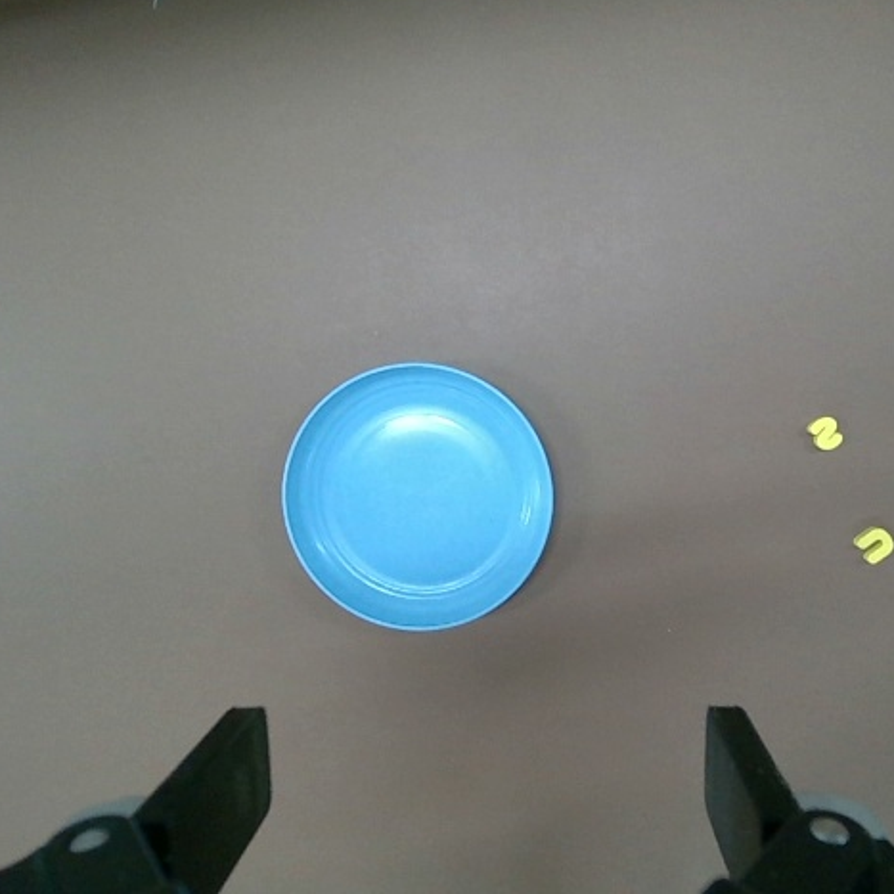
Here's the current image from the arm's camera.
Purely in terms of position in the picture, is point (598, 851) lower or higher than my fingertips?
lower

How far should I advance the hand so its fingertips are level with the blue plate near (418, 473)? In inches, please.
15.6 inches

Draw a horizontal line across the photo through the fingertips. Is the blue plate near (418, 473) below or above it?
above

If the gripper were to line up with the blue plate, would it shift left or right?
left

